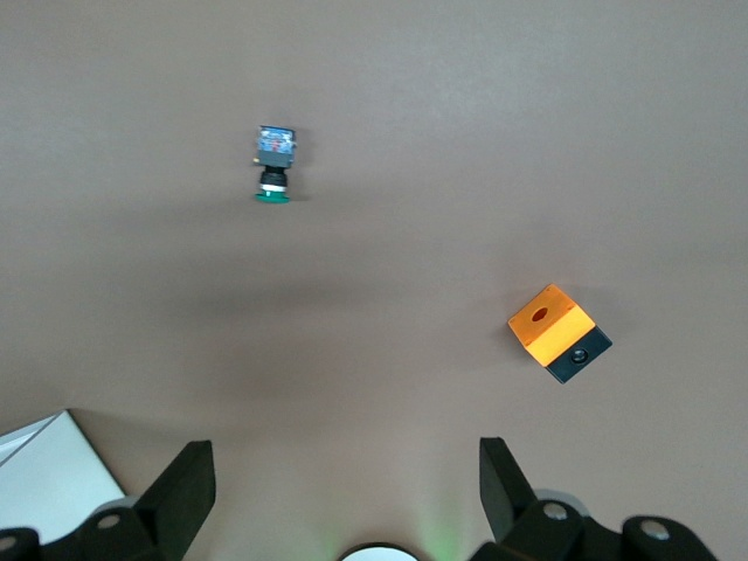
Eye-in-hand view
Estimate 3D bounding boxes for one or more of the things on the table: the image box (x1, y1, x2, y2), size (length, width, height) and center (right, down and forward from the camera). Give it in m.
- orange and black block: [508, 284, 611, 383]; [0.071, 0.070, 0.076]; [0.207, 0.056, 0.516] m

